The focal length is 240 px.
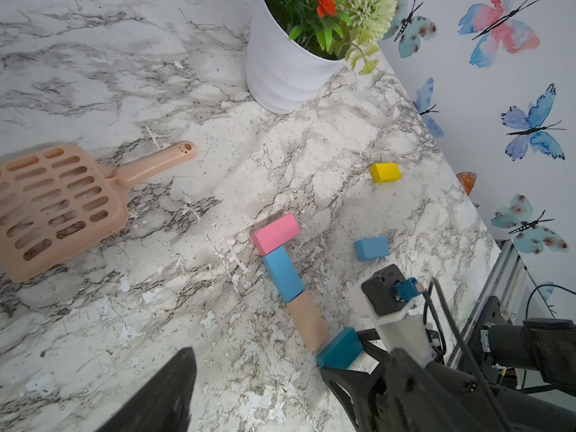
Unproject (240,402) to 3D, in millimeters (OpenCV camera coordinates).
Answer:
(-48, 176, 241)

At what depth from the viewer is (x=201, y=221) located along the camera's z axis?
279 mm

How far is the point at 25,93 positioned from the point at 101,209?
0.467 feet

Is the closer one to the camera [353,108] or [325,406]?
[325,406]

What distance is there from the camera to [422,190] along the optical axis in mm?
504

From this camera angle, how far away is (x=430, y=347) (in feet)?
0.705

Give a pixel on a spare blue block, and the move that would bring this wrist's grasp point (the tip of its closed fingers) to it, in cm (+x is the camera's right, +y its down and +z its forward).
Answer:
(372, 248), offset (12.9, -0.5, 27.5)

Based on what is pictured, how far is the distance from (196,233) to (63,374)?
150 mm

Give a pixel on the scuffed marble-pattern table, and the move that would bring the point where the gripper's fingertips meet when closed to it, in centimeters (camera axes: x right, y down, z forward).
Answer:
(52, 74), offset (-24.7, -19.0, 16.3)

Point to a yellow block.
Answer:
(385, 172)

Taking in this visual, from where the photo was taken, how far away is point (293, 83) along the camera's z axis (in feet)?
1.037

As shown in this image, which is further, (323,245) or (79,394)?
(323,245)

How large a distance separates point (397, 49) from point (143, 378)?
0.830 metres

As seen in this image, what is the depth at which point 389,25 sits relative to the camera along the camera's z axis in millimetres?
295

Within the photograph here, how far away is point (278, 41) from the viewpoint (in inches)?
10.93

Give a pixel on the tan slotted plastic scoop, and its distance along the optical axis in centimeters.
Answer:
(41, 209), 20.1 centimeters

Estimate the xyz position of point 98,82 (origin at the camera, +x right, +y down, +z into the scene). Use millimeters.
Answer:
(-213, -140, 276)

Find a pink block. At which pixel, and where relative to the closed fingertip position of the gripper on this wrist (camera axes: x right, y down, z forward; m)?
(274, 231), offset (-0.017, -0.033, 0.207)

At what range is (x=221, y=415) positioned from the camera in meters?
0.231

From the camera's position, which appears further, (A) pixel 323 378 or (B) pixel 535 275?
(B) pixel 535 275

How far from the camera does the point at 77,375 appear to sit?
19.6cm

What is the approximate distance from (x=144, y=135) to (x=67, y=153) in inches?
3.04
